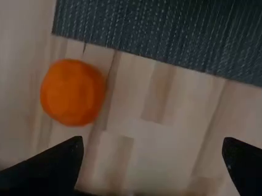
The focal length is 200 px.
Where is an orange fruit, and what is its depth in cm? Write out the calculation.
Position in the image: (73, 92)
Edge pixels: (61, 123), (84, 61)
Size in the image = sqrt((84 - 61)^2 + (123 - 61)^2) = 66 px
Physical size: about 6.9 cm
Distance from the camera = focal length * physical size / size in the image = 200 * 6.9 / 66 = 20.9 cm
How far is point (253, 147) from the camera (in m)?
0.091
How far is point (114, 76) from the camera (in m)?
0.254
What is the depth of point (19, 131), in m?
0.273
